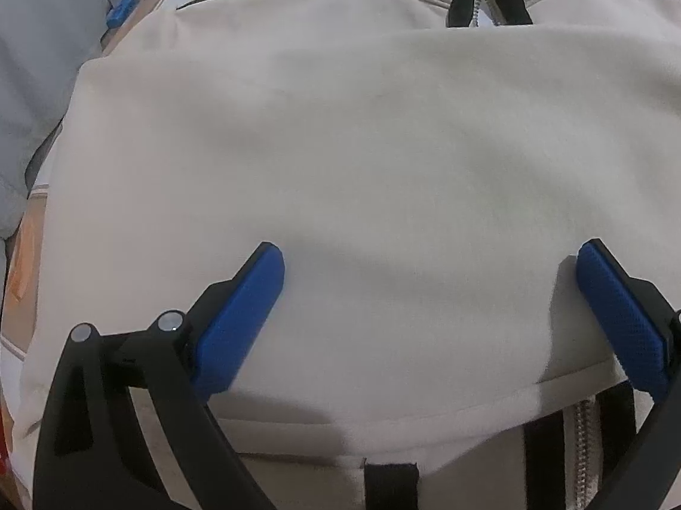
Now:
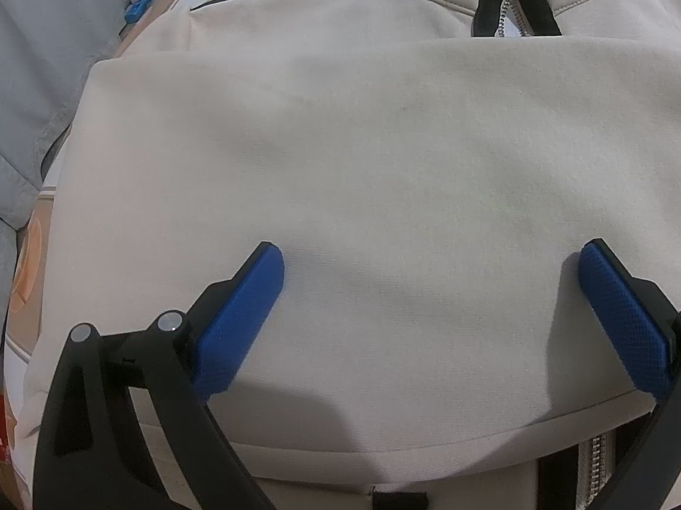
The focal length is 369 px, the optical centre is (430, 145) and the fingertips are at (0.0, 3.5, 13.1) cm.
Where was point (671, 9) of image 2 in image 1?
out of view
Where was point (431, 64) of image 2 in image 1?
[406, 53]
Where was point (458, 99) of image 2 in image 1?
[432, 86]
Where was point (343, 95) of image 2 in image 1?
[323, 85]
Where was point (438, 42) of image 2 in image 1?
[413, 33]
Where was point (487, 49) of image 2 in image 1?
[461, 37]
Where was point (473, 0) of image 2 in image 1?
out of view
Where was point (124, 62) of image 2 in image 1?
[113, 61]
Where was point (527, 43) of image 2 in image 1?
[500, 31]
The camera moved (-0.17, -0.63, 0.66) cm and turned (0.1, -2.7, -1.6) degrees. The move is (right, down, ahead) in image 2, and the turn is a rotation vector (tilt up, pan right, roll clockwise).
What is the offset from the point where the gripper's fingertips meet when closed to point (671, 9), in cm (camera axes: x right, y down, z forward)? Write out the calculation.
In image 1: out of view, so can't triangulate
Estimated depth ≈ 20.1 cm
Right of the camera ≈ 16.6 cm
Down from the camera ≈ -9.4 cm
From the fingertips = (right, down, depth) - fingertips = (16.6, -9.4, 20.1) - (0.0, 3.5, 13.1) = (16.6, -12.9, 7.0) cm
Would the fingertips close on that exact spot? no
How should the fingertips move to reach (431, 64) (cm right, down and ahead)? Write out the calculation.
In image 1: (406, 53)
Lens distortion: small
Corrected for the turn = (406, 53) rotated by (-0.1, 2.7, 1.6) degrees = (426, 53)
Parallax in y = 53 - 64 = -11 px
Pixels from centre = 53 - 145 = -92 px
Depth = (focal length · move down - pixels from centre · move ahead) / parallax = (369 · (-0.63) - (-92) · 0.66) / (-11) = (-232.47 - (-60.72)) / (-11) = -171.75 / (-11) = 15.6 cm
Right of the camera = (x - centre x) · depth / focal length = (431 - 430) · 15.6 / 369 = 0.0 cm
Down from the camera = (y - centre y) · depth / focal length = (64 - 145) · 15.6 / 369 = -3.4 cm
From the fingertips = (right, down, depth) - fingertips = (0.0, -3.4, 15.6) - (0.0, 3.5, 13.1) = (0.0, -6.9, 2.5) cm
Would the fingertips close on that exact spot? no
